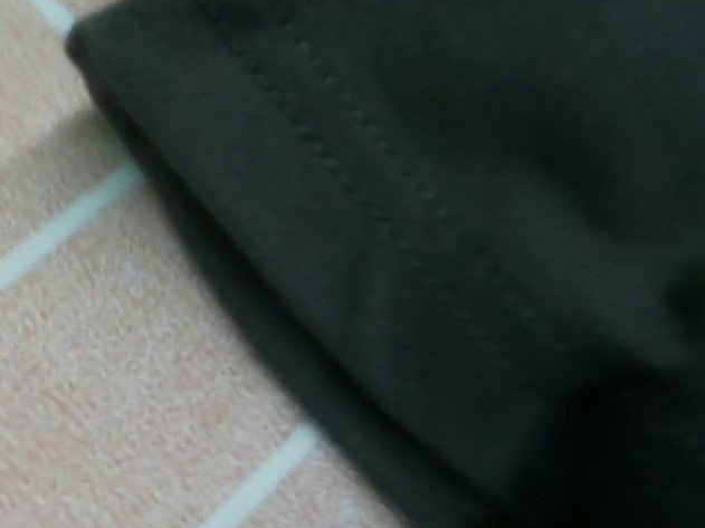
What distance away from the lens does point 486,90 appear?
0.130m

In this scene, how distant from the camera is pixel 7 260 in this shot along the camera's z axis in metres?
0.121

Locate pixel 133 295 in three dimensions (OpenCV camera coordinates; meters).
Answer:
(-0.026, 0.004, 0.123)

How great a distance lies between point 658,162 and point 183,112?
0.063 metres

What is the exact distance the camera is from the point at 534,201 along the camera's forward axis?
131 millimetres

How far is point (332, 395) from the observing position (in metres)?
0.125

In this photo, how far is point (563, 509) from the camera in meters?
0.117

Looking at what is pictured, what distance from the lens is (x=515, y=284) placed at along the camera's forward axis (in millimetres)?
126

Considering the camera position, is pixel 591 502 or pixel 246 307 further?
pixel 246 307

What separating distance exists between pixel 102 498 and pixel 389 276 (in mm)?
42

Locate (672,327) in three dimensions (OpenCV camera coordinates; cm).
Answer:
(4.1, 0.8, 13.0)

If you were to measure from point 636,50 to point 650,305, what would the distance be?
3.4 cm

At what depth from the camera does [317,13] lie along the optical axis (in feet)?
0.415

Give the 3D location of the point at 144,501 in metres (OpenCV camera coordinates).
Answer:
(-0.024, 0.027, 0.118)

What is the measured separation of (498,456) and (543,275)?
2.3 cm

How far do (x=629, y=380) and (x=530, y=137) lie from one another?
0.111 feet

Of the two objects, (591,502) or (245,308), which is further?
(245,308)

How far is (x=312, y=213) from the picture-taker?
125 millimetres

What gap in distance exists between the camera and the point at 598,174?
133 mm
